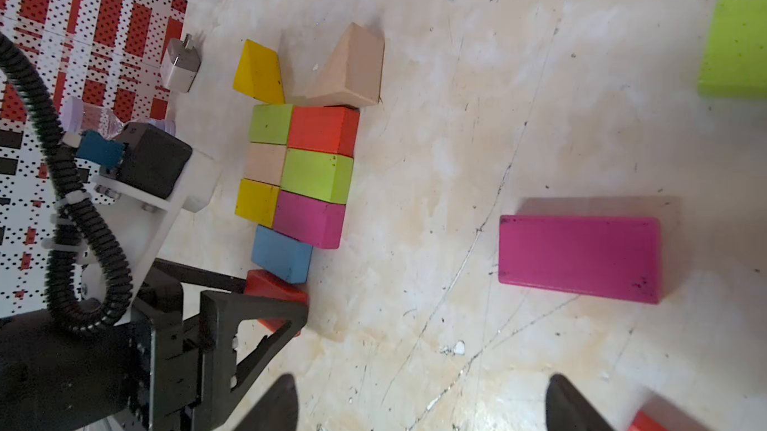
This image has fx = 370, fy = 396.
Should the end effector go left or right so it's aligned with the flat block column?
Left
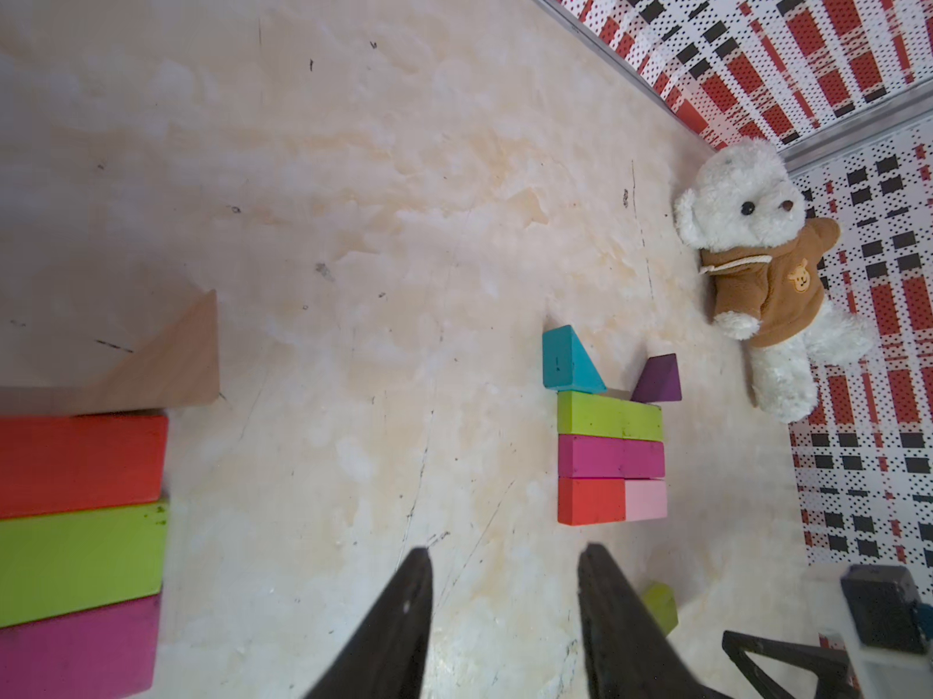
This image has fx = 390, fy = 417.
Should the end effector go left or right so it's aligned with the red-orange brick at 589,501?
Right
